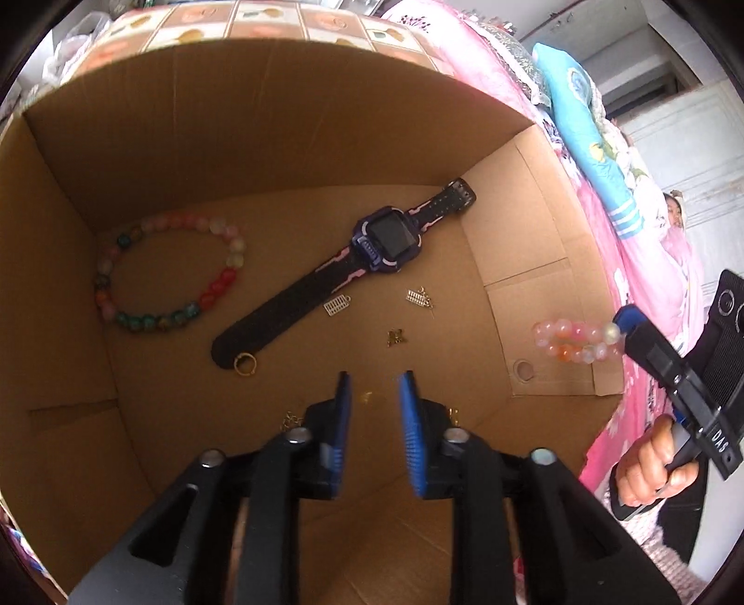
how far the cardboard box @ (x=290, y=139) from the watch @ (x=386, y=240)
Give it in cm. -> ~9.3 cm
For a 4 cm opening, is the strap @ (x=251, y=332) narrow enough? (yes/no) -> Yes
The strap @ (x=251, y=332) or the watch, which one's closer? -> The strap
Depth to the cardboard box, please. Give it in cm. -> ~12.8 cm
